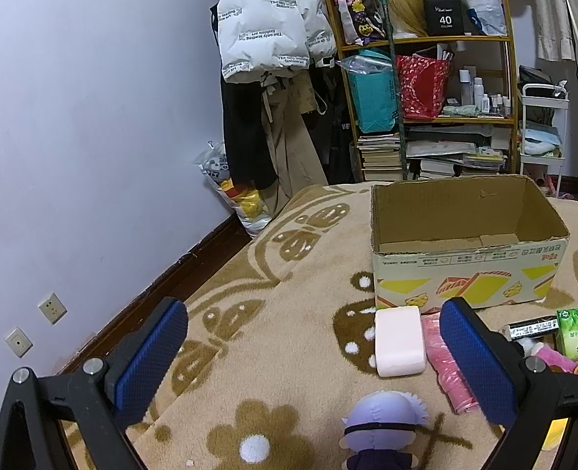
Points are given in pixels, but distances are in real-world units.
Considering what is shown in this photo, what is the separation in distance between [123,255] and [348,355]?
1.035 metres

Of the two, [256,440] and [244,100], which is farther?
[244,100]

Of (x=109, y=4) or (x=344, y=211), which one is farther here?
(x=109, y=4)

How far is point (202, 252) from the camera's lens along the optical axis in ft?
4.533

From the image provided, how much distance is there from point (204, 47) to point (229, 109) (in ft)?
1.350

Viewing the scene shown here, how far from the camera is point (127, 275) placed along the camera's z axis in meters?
1.096

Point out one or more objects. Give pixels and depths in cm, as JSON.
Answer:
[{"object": "tan rug", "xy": [269, 286], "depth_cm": 48.7}]

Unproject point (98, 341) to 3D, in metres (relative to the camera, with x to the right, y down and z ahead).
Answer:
(-0.750, 0.426, 0.968)

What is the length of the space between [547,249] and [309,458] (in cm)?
33.3

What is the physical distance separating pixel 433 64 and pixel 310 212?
0.775 m

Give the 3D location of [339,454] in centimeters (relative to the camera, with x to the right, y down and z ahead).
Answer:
(4.4, 21.8, 23.9)

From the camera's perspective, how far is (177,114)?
3.803 feet

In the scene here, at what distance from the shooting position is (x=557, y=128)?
821 millimetres

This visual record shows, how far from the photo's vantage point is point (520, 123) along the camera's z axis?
85.0cm

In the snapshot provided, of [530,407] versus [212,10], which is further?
[212,10]

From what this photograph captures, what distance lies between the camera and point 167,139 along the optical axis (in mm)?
1152

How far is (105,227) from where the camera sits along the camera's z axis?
0.998m

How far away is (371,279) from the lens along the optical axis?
418 mm
